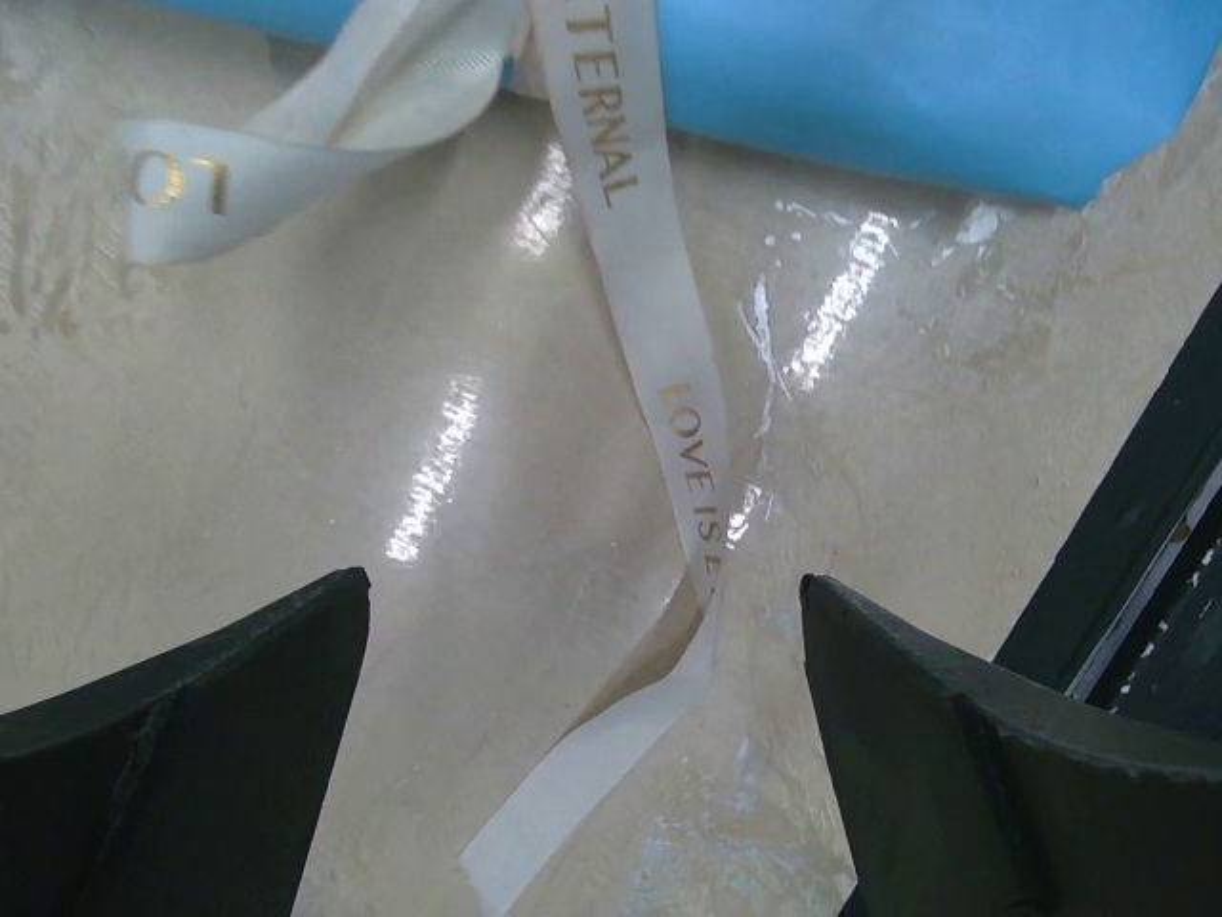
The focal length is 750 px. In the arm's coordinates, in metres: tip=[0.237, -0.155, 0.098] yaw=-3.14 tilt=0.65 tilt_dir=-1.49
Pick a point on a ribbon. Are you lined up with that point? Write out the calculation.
Ribbon: pixel (409, 71)
Spot straight below the gripper: (607, 494)
Gap right in the image ≈ -0.038 m
Gap up in the image ≈ 0.103 m
Image right, in the arm's axes = (cos(yaw), sin(yaw)) = (cos(-3.14), sin(-3.14)) = (-1.000, -0.002)
Image up, in the arm's axes = (-sin(yaw), cos(yaw)) = (0.002, -1.000)
Move = gap right × image right + gap up × image up = -0.038 × (-1.000, -0.002) + 0.103 × (0.002, -1.000) = (0.038, -0.103) m
Target = tip + move = (0.237, -0.155) + (0.038, -0.103) = (0.275, -0.258) m
Distance to move = √(0.038² + (-0.103)²) = 0.110 m
Lined up (within 0.02 m)? 0.110 ≥ 0.02, so no
